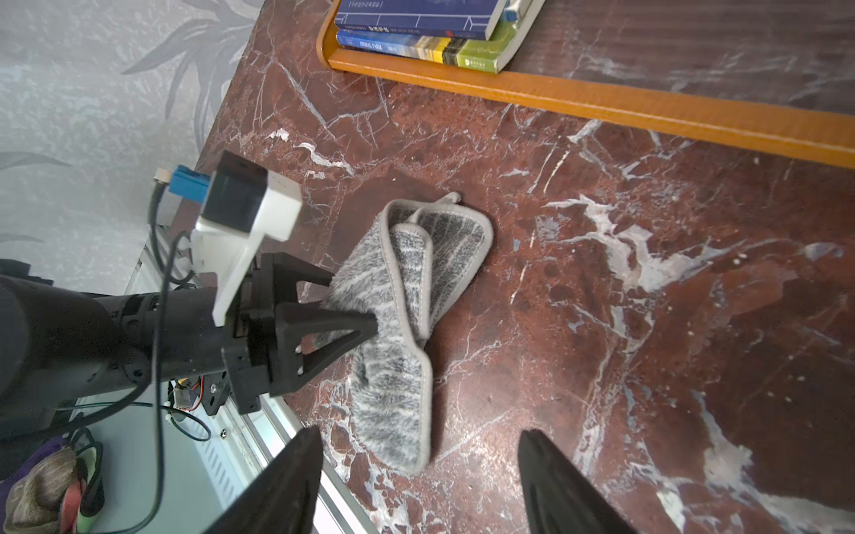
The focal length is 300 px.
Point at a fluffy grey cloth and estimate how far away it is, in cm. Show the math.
Location: (408, 271)
Endpoints: (359, 438), (428, 203)
Apparent size = √((428 − 359)² + (438 − 203)²) = 245 px
True size ≈ 18.7 cm
Depth = focal length × true size ÷ apparent size = 300 × 18.7 ÷ 245 = 22.9 cm
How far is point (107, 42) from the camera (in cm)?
44.9
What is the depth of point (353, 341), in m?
0.225
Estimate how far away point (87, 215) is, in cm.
50.6
